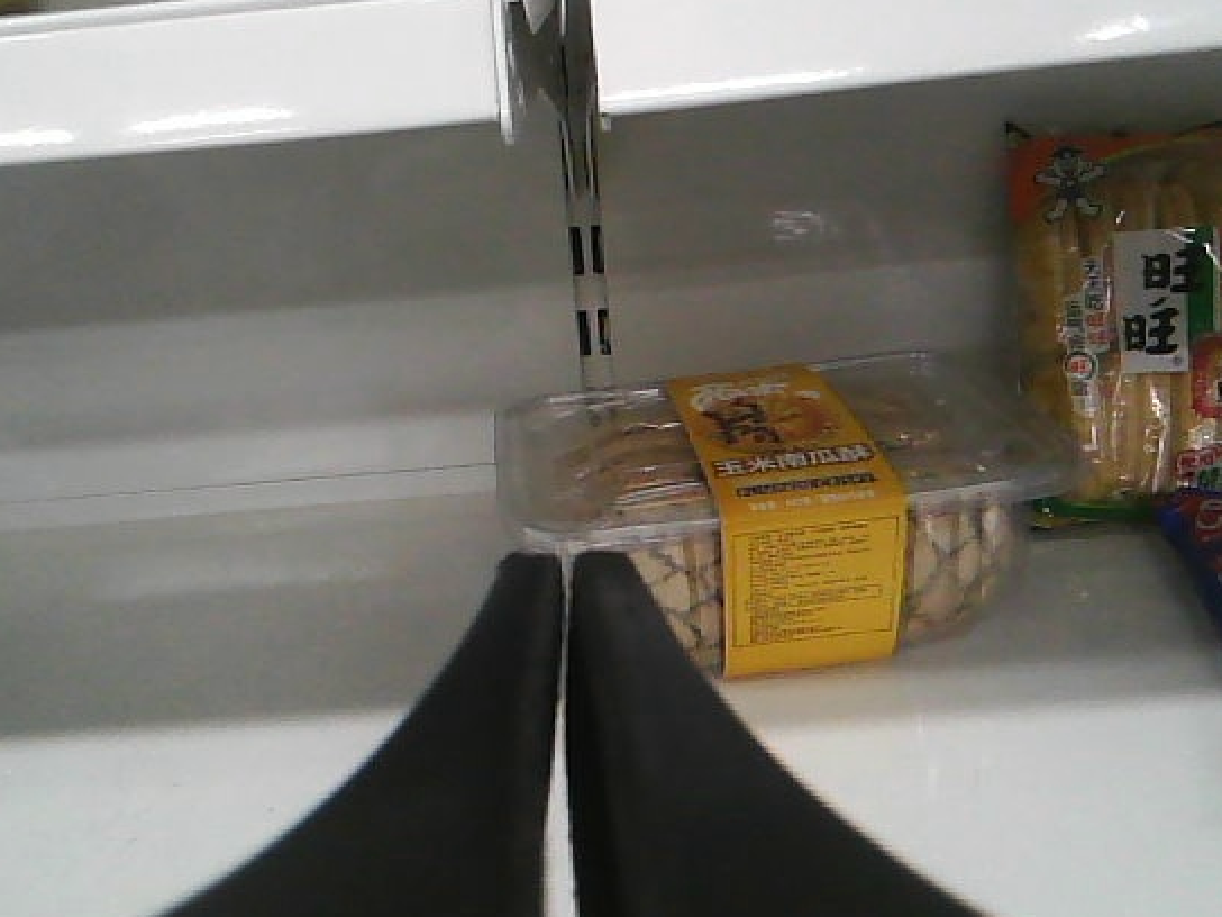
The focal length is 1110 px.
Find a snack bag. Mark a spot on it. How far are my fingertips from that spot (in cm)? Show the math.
Where the fingertips would meet: pixel (568, 635), depth: about 12.0 cm
Snack bag: pixel (1140, 333), depth: about 55.7 cm
Forward = object depth - fingertip depth = 55.7 - 12.0 = 43.7 cm
Right of the fingertips: about 28.4 cm
Down from the fingertips: about -4.2 cm
Distance = sqrt(forward^2 + right^2 + down^2) = sqrt(43.7^2 + 28.4^2 + (-4.2)^2) = 52.3 cm
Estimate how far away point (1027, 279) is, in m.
0.58
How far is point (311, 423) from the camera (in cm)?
66.4
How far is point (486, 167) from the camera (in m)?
0.60
